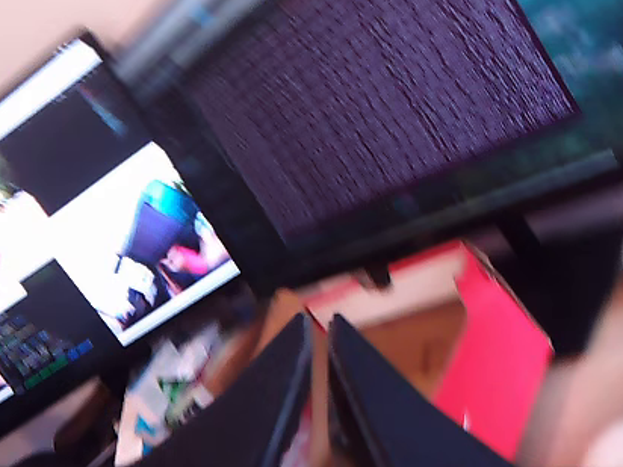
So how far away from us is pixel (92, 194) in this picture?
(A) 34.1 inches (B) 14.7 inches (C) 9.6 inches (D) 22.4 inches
A
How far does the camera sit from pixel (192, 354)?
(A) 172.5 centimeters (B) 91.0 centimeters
B
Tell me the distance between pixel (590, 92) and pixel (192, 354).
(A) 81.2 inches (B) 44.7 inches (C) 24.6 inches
C
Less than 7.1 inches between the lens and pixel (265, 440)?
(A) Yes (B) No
A
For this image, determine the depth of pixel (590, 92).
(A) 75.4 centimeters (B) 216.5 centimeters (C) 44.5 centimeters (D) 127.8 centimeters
C
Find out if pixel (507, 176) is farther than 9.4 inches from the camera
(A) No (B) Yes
B
